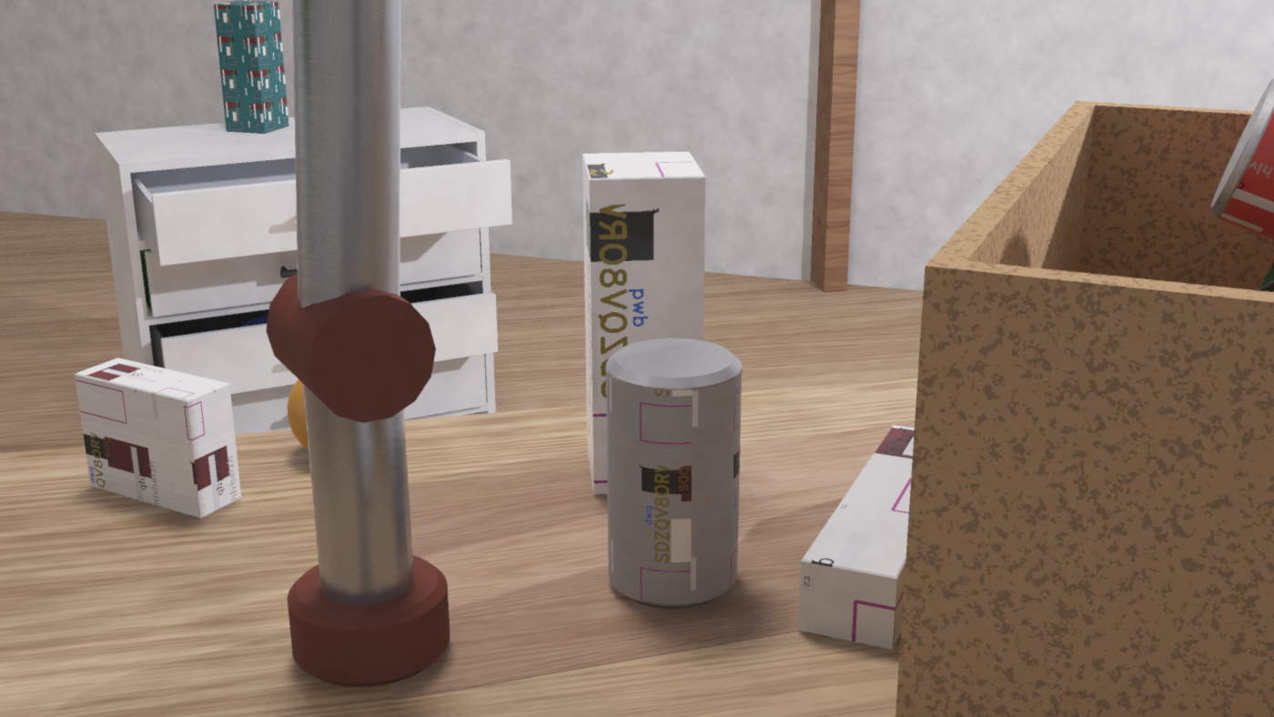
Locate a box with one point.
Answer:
(159, 436)

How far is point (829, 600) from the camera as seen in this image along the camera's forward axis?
671 mm

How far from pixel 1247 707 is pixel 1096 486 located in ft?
0.300

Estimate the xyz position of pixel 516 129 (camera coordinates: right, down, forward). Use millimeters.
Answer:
(-309, -586, 3645)

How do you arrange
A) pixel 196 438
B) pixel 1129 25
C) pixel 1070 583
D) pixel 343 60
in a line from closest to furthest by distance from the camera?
pixel 1070 583, pixel 343 60, pixel 196 438, pixel 1129 25

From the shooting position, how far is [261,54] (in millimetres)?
2194

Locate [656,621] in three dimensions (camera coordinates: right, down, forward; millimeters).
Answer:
(10, 128, 692)

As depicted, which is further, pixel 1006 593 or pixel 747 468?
pixel 747 468

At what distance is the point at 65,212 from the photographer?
4187 mm

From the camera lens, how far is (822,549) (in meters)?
0.681

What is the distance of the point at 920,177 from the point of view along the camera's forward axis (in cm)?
335.4

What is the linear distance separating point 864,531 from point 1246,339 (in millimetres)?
279

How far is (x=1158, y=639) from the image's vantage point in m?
0.488

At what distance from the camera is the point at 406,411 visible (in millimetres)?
2305

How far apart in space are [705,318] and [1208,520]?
2.774 meters

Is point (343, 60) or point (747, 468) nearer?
point (343, 60)

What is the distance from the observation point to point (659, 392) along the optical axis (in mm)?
663

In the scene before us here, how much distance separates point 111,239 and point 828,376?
1.384 meters
